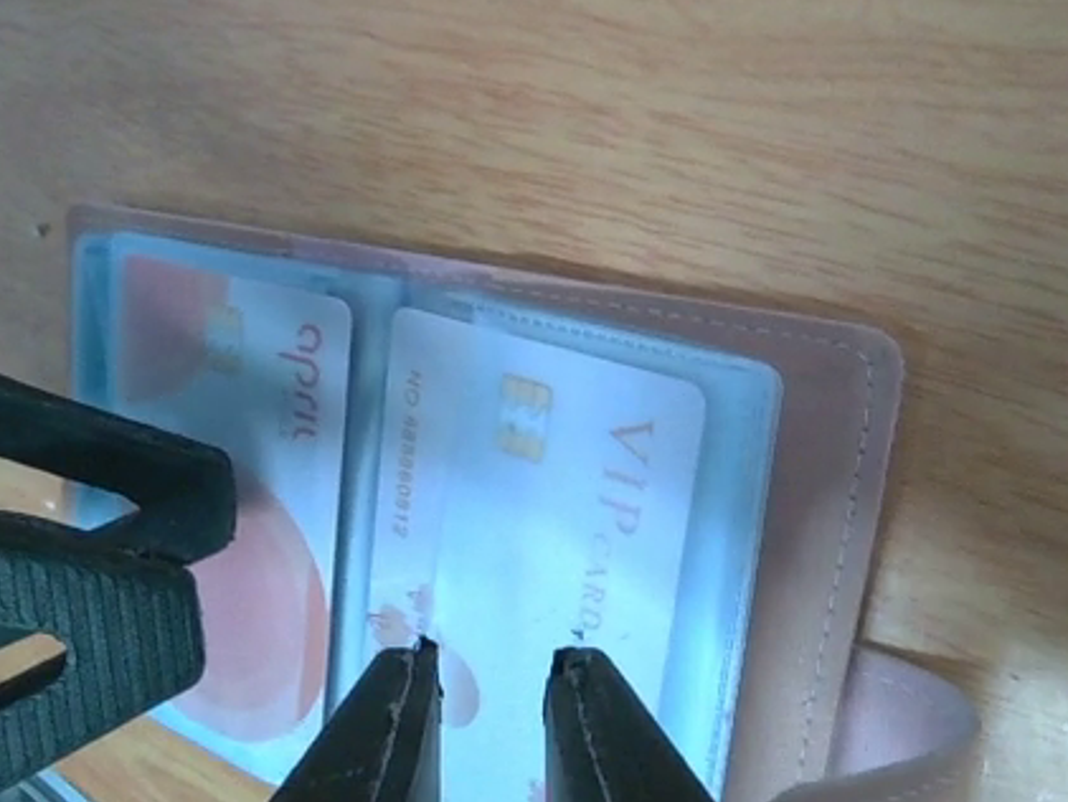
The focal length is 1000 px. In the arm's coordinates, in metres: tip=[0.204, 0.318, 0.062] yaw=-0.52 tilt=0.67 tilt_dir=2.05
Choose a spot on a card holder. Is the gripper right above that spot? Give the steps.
Card holder: pixel (838, 749)
Going straight down, the gripper lands at: (674, 577)
Offset right in the image ≈ 0.019 m
Offset up in the image ≈ -0.023 m
Image right, in the arm's axes = (cos(yaw), sin(yaw)) = (cos(-0.52), sin(-0.52)) = (0.868, -0.497)
Image up, in the arm's axes = (-sin(yaw), cos(yaw)) = (0.497, 0.868)
Move = offset right × image right + offset up × image up = 0.019 × (0.868, -0.497) + (-0.023) × (0.497, 0.868) = (0.005, -0.029) m
Goal = tip + move = (0.204, 0.318) + (0.005, -0.029) = (0.209, 0.289) m
Distance to move = √(0.005² + (-0.029)²) = 0.029 m
Lined up (within 0.02 m)? 0.029 ≥ 0.02, so no
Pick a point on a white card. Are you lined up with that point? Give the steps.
White card: pixel (539, 463)
Going straight down, the gripper lands at: (674, 577)
Offset right in the image ≈ -0.019 m
Offset up in the image ≈ 0.013 m
Image right, in the arm's axes = (cos(yaw), sin(yaw)) = (cos(-0.52), sin(-0.52)) = (0.868, -0.497)
Image up, in the arm's axes = (-sin(yaw), cos(yaw)) = (0.497, 0.868)
Move = offset right × image right + offset up × image up = -0.019 × (0.868, -0.497) + 0.013 × (0.497, 0.868) = (-0.010, 0.021) m
Goal = tip + move = (0.204, 0.318) + (-0.010, 0.021) = (0.194, 0.339) m
Distance to move = √((-0.010)² + 0.021²) = 0.023 m
Lined up (within 0.02 m)? 0.023 ≥ 0.02, so no
